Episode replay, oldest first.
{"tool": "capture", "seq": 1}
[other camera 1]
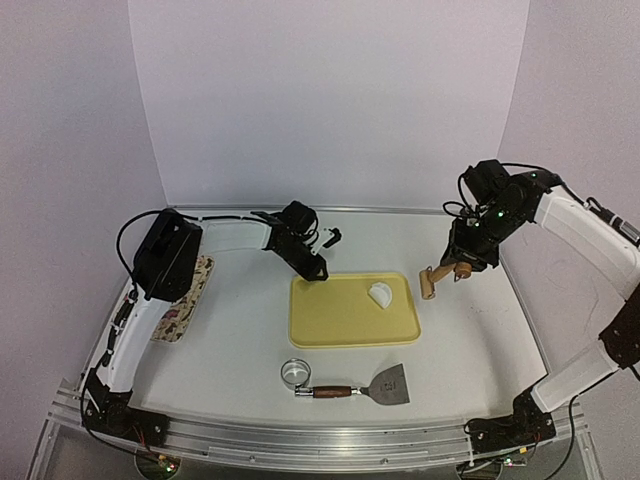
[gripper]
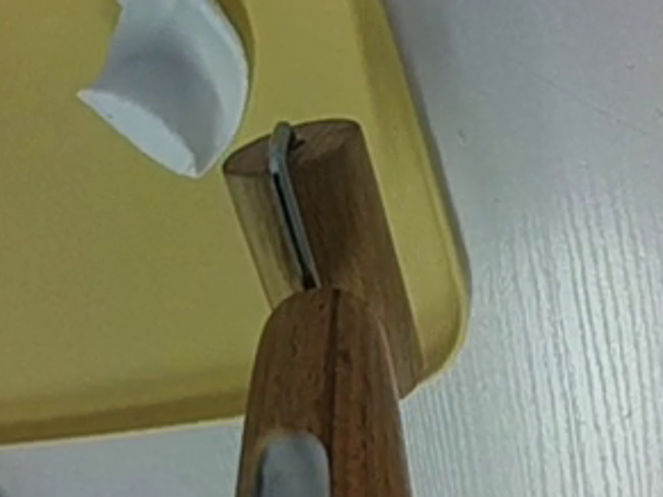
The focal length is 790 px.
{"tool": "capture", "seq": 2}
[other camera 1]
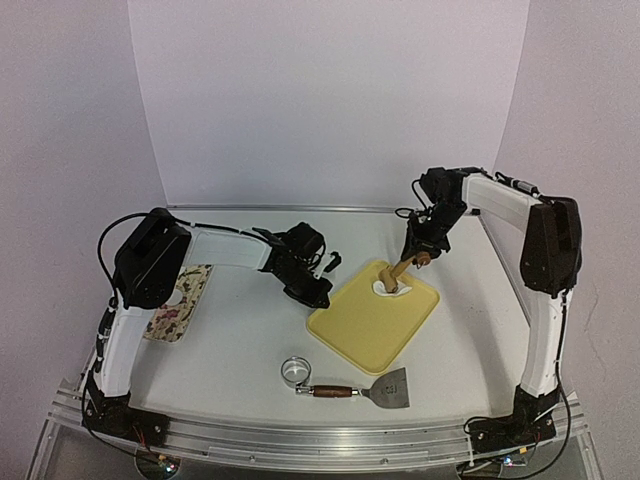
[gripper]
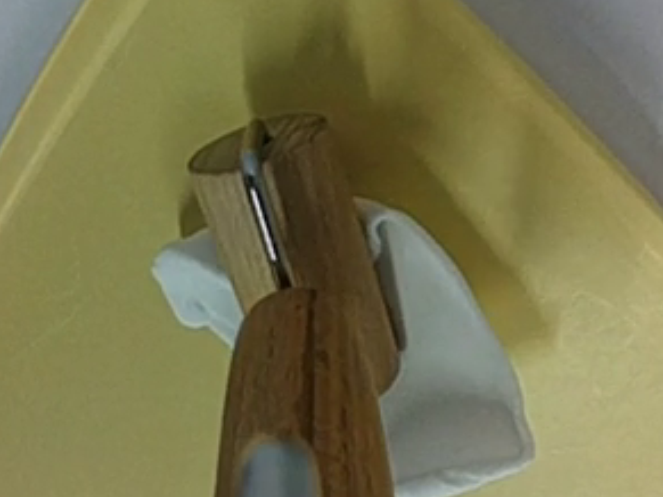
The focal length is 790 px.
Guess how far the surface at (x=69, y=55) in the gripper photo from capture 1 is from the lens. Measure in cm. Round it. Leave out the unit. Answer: 32
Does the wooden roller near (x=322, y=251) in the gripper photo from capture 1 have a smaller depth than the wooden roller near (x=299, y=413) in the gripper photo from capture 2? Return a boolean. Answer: False
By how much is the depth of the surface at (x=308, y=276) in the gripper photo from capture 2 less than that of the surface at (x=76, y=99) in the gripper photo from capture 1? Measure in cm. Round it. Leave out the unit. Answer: 18
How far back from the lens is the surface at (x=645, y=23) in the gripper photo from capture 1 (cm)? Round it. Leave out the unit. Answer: 25
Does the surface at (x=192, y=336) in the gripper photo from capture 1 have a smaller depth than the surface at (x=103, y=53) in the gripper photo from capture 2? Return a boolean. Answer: False
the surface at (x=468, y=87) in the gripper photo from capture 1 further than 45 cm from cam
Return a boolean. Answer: False
